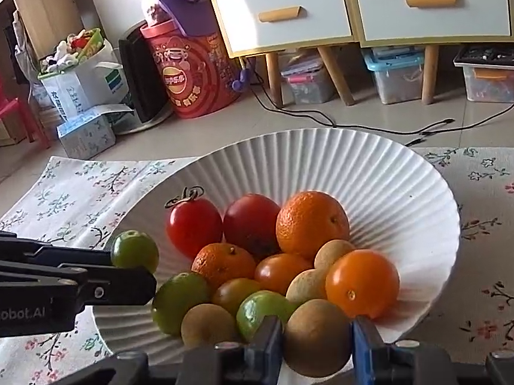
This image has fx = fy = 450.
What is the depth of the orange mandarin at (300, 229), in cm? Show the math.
Real size ≈ 3.9 cm
Endpoints: (279, 243), (340, 205)
Size in pixels = sqrt((340 - 279)^2 + (243 - 205)^2) = 72 px
Depth = focal length * real size / size in pixels = 450 * 3.9 / 72 = 24.4 cm
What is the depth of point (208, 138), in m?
1.260
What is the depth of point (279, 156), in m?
0.313
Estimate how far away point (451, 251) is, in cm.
20.0
